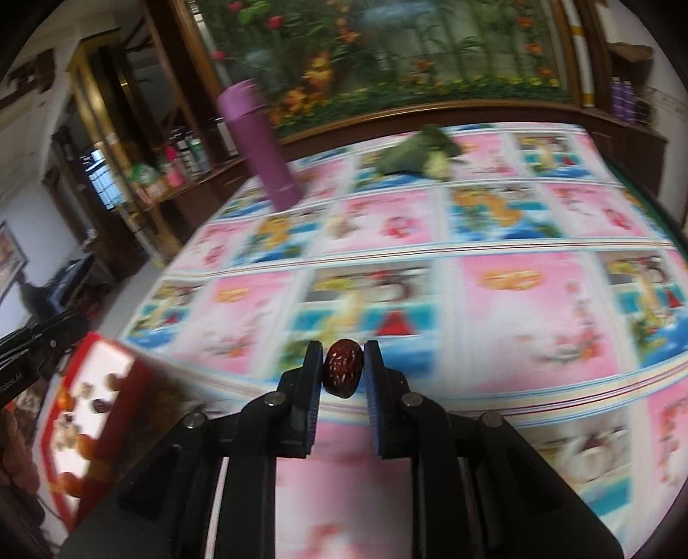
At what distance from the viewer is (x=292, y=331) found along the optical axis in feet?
0.724

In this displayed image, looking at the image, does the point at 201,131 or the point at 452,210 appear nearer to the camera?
the point at 452,210

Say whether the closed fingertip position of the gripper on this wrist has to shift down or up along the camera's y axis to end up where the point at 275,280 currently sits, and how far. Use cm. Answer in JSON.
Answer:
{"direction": "up", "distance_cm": 4.0}

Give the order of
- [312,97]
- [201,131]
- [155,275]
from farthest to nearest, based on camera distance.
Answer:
1. [155,275]
2. [201,131]
3. [312,97]

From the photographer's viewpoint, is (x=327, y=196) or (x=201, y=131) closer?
(x=327, y=196)

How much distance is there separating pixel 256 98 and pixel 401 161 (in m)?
0.233

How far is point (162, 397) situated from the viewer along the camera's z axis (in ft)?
0.677

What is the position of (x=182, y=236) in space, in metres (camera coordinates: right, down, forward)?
(-1.302, -0.387, 1.872)

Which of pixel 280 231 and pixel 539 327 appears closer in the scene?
pixel 539 327

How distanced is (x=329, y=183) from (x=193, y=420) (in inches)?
17.11

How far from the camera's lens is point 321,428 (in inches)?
5.95

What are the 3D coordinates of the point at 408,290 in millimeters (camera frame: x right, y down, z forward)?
(55, 6, 211)

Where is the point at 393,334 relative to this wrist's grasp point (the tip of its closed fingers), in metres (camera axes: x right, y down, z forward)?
(0.037, 0.000, 0.058)

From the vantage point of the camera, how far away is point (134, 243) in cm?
287.4

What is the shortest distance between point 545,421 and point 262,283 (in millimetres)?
286

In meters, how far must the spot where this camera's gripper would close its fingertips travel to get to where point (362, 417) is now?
0.052

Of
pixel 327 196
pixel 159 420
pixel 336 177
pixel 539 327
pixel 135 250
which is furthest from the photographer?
pixel 135 250

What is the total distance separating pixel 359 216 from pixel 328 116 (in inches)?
41.35

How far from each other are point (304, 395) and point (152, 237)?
7.913 ft

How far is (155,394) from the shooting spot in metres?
0.211

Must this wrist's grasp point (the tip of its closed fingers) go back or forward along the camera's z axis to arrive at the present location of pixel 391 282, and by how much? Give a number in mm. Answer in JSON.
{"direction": "forward", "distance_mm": 95}

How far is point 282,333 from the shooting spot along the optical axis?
222 mm

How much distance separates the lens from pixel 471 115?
85.8 centimetres

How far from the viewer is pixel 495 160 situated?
13.03 inches

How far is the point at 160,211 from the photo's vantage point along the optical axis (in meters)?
1.584

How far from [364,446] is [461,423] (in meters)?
0.088

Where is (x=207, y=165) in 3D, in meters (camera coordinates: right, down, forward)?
(-0.831, -0.734, 1.379)
